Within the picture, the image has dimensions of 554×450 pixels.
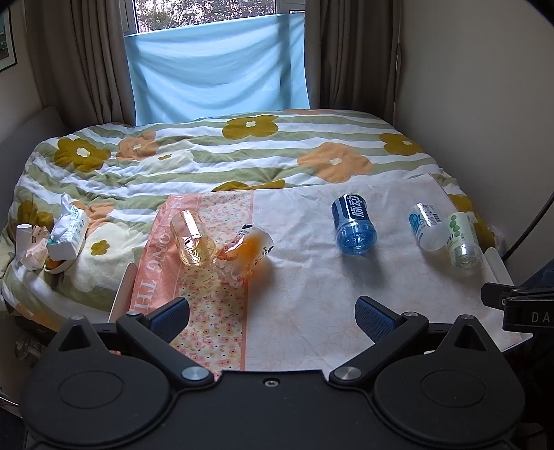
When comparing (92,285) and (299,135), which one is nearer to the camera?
(92,285)

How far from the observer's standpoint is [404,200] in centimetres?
49.8

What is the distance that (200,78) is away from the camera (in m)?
1.329

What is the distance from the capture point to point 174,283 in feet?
1.265

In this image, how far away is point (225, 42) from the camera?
46.84 inches

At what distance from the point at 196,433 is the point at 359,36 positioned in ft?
5.411

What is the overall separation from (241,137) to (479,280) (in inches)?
40.91

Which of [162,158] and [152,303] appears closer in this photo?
[152,303]

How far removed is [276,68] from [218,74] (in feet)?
1.194

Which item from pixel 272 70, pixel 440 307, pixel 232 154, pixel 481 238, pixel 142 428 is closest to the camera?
pixel 142 428

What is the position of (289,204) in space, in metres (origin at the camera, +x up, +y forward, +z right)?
(0.069, 0.498, 0.033)

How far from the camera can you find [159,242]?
0.434 m

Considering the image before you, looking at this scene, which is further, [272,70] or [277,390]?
[272,70]

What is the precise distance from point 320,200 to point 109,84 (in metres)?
1.499

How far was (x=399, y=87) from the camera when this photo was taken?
120.4 cm

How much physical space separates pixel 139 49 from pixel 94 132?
22.96 inches

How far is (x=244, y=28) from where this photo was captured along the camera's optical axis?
114.0 centimetres

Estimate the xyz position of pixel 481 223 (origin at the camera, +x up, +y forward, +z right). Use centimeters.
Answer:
(5.1, 59.1, 63.1)

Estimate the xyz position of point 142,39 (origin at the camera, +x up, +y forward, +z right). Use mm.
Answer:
(1210, 1047, -779)

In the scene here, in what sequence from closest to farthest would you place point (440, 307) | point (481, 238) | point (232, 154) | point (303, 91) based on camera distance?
point (440, 307) → point (481, 238) → point (232, 154) → point (303, 91)

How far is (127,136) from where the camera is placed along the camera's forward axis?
1181mm

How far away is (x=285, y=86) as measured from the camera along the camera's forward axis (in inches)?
56.86

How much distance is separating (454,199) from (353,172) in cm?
37.5
